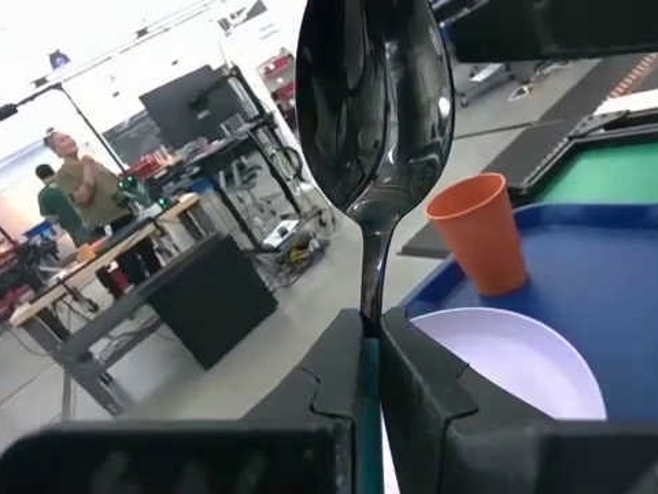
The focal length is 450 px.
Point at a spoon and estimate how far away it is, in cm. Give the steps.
Pixel: (372, 77)
Edges: (310, 168), (442, 168)
Span in pixels = 442 - 310 = 132 px
True span ≈ 3.3 cm
Distance from the camera = focal length * true span / span in pixels = 450 * 3.3 / 132 = 11.2 cm
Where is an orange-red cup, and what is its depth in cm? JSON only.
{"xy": [469, 213], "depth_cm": 41.2}
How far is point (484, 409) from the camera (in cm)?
6.0
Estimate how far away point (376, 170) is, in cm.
11.0
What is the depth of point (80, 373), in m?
2.685
